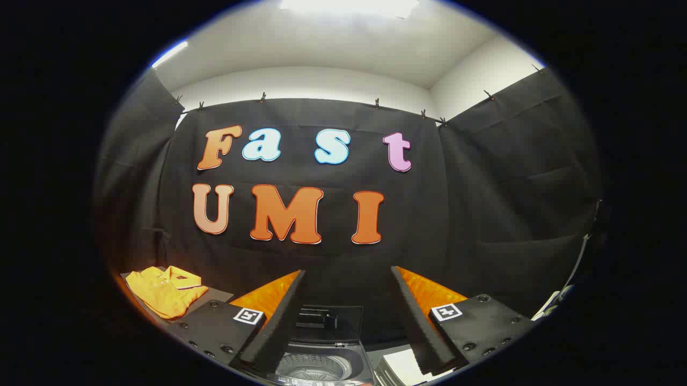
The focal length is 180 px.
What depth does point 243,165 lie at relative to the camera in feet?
2.818

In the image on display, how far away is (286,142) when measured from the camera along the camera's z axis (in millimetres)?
927

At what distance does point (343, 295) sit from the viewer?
83.1 cm

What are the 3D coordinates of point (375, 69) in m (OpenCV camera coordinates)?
(0.438, -2.419, 2.048)

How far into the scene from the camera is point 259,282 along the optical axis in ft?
2.540

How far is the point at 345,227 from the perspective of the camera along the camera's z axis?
87.7 cm

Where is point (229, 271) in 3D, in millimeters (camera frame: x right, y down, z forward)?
(-677, 465, 760)

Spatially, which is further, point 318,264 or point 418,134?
point 418,134

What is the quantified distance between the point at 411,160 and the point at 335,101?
2.326ft

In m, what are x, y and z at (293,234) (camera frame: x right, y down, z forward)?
(-0.271, 0.191, 0.824)

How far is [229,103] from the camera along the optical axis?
3.052 feet

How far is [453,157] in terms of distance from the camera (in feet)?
3.442

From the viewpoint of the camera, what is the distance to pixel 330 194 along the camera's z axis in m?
0.892

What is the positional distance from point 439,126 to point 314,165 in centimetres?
112.0

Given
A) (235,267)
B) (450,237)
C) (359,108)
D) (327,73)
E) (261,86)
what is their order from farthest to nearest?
1. (327,73)
2. (261,86)
3. (359,108)
4. (450,237)
5. (235,267)

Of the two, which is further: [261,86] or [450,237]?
[261,86]

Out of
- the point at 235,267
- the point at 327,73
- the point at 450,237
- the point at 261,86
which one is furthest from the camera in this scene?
the point at 327,73

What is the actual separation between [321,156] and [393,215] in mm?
541

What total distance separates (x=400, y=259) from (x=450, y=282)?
0.396 metres

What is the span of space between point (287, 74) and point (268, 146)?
202.1 cm

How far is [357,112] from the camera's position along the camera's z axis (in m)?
1.060

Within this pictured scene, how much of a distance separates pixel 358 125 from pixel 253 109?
0.764m

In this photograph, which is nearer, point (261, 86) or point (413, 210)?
point (413, 210)
